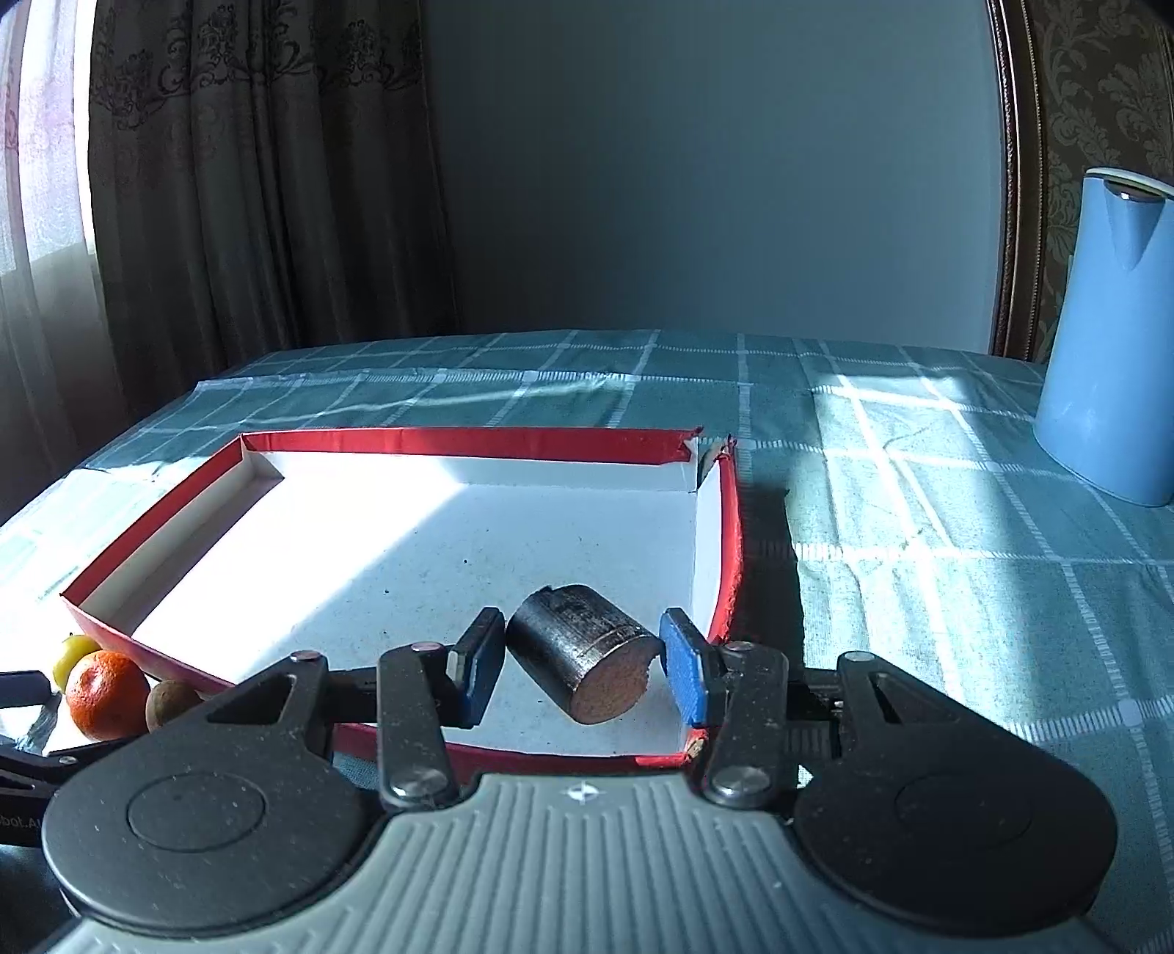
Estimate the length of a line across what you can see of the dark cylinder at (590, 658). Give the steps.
True size: about 3.8 cm
Edges: (524, 602), (638, 698)
Size in pixels = sqrt((638 - 524)^2 + (698 - 602)^2) = 149 px
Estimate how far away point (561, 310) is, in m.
1.219
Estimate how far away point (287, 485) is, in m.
0.334
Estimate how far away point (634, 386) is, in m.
0.436
